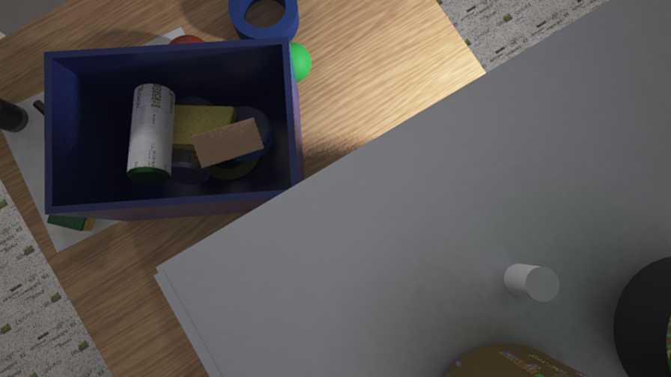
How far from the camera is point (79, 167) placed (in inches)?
23.47

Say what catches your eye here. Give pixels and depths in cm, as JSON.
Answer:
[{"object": "cap", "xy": [532, 282], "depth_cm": 22.9}, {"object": "can", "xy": [151, 135], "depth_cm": 58.2}, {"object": "box", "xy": [227, 142], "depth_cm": 55.3}]

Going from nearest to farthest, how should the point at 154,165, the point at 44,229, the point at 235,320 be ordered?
1. the point at 235,320
2. the point at 154,165
3. the point at 44,229

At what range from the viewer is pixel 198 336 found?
24.9 cm

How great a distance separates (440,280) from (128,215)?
1.717ft

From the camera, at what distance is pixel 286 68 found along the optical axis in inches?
21.89

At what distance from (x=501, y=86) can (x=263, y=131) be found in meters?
0.475

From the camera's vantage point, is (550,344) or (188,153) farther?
(188,153)

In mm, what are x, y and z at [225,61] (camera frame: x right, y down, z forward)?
(-147, -170, 600)

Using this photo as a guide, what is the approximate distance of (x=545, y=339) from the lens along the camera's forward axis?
254 mm

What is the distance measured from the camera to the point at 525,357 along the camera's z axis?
21.7 cm

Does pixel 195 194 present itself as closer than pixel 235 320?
No

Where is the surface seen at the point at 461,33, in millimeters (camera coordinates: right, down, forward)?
(490, -603, 1743)

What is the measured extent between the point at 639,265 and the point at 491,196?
0.307 feet

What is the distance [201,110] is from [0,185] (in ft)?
4.658

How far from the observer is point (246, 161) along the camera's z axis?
73.7 cm

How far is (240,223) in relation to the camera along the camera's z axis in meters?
0.257

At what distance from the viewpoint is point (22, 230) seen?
162.1 centimetres
